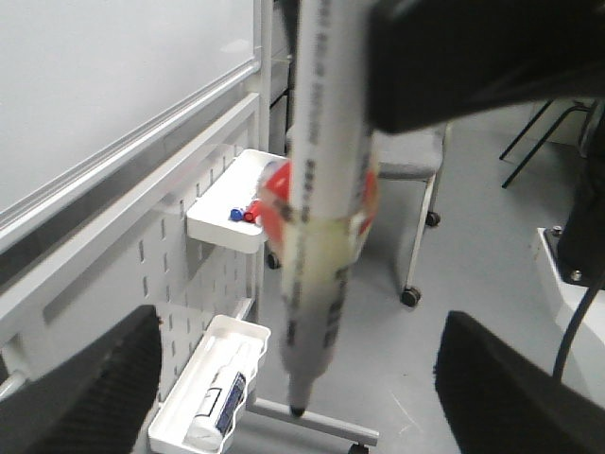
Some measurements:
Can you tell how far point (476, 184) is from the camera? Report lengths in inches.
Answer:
94.7 inches
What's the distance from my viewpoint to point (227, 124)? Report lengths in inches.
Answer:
22.4 inches
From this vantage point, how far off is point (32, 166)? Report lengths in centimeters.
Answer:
27.4 centimeters
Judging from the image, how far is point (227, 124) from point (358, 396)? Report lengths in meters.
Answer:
0.899 meters
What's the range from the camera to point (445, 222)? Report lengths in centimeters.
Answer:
203.7 centimeters
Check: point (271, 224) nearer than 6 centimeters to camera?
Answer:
no
